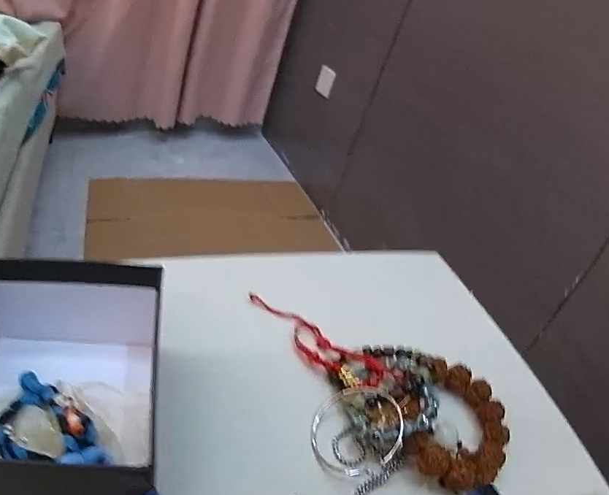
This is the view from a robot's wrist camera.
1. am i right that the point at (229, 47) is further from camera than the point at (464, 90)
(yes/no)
Yes.
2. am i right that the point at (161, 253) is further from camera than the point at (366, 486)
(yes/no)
Yes.
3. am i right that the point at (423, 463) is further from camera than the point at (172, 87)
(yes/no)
No.
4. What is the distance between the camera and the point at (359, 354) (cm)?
27.7
